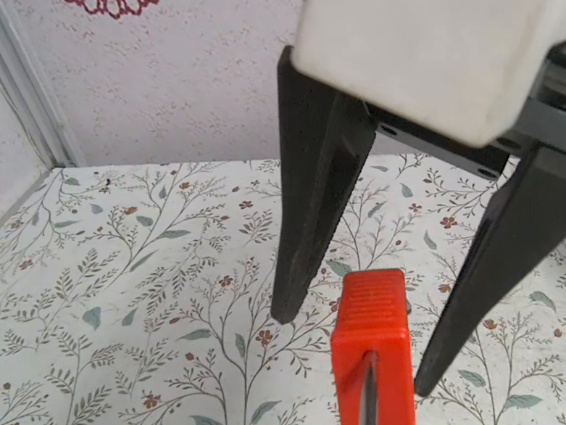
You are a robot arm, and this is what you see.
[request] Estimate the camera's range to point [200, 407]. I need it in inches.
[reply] Its depth is about 16.1 in.
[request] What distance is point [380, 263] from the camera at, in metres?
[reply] Estimated at 0.496 m.
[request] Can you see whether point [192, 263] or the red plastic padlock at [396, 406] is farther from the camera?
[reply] Looks like point [192, 263].
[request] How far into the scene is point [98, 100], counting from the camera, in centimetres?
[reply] I'd say 78.3 cm.
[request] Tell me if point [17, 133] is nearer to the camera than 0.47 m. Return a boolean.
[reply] false
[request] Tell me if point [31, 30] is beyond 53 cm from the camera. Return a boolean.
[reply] true
